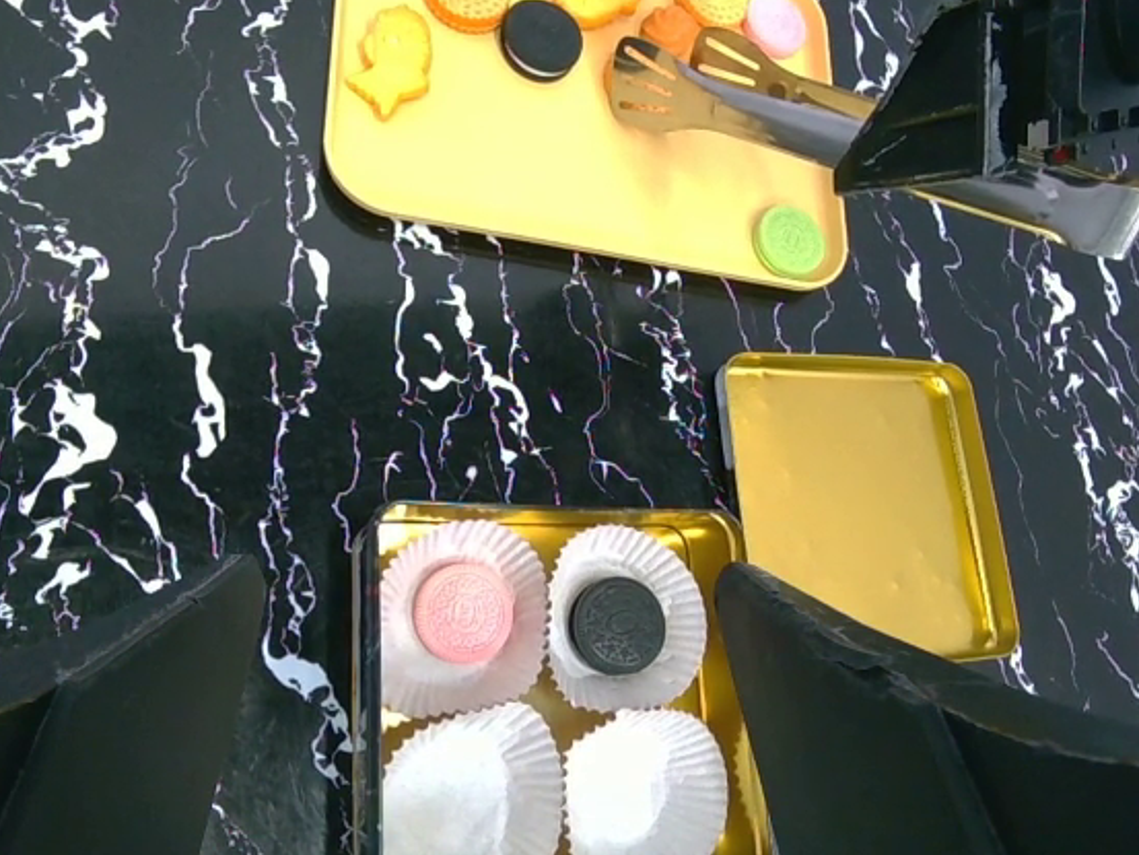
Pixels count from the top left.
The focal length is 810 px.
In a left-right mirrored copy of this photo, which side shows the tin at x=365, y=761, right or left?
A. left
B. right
B
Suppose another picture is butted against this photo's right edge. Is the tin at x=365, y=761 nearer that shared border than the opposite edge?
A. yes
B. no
B
